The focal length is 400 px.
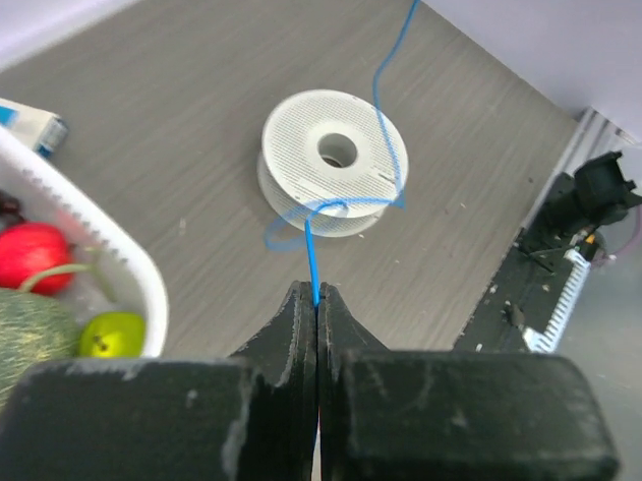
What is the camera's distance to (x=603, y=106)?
78.8 centimetres

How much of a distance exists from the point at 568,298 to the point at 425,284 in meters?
0.241

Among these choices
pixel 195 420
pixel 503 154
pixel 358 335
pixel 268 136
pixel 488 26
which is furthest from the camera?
pixel 488 26

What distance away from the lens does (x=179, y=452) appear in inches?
1.17

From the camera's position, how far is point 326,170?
20.23 inches

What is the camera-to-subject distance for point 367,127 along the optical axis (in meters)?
0.556

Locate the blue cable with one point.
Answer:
(310, 259)

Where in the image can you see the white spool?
(302, 127)

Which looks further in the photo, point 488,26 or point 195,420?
point 488,26

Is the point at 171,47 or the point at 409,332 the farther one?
the point at 171,47

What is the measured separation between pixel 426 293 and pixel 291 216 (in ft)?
0.709

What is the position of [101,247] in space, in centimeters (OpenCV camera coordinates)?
(-19.2, 0.6, 34.9)

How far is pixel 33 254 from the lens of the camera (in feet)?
1.254

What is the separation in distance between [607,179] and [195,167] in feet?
1.835

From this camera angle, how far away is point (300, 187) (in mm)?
494

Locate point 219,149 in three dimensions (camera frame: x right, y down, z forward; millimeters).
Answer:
(-143, -127, 563)

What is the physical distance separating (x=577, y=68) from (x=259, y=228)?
701mm

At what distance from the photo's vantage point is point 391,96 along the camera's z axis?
2.235ft

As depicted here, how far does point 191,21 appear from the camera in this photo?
0.638 meters
